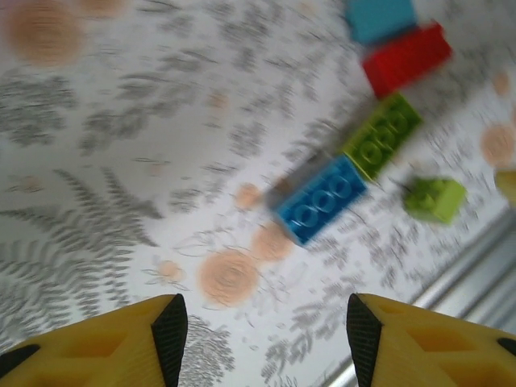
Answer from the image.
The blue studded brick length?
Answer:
roughly 7 centimeters
